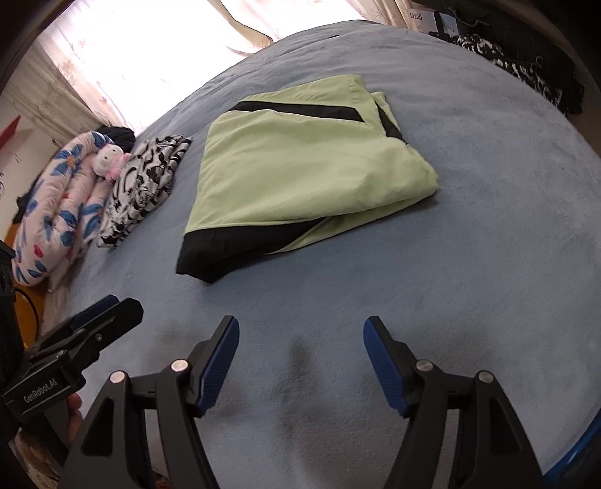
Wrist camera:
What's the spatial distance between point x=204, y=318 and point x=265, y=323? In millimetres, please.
79 mm.
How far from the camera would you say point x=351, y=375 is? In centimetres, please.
14.7 cm.
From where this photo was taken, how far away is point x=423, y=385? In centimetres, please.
6.3 cm.
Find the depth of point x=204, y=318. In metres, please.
0.224 m.
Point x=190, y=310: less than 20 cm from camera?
No.
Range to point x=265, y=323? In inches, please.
7.6 in.
